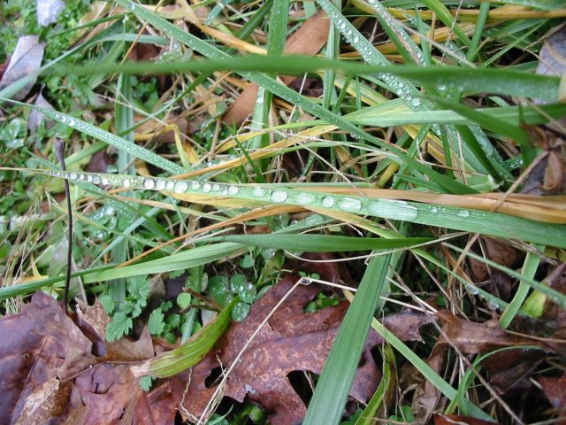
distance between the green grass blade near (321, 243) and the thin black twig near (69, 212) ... 11.0cm
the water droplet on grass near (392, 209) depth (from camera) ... 22.6cm
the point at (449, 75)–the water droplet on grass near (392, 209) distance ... 6.0cm
